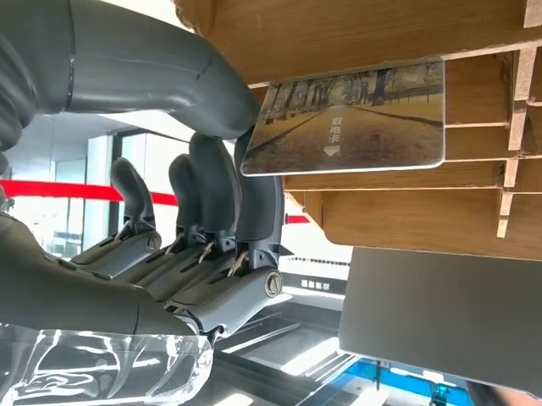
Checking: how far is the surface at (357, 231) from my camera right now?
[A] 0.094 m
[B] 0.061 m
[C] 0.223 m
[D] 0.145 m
[C] 0.223 m
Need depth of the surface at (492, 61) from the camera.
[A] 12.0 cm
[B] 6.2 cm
[A] 12.0 cm
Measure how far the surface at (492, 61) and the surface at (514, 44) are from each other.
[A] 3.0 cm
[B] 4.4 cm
[A] 3.0 cm
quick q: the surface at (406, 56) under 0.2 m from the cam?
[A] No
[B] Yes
[B] Yes
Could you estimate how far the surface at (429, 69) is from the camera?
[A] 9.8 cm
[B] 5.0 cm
[A] 9.8 cm
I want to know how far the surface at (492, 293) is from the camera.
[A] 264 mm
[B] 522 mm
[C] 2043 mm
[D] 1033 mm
[A] 264 mm
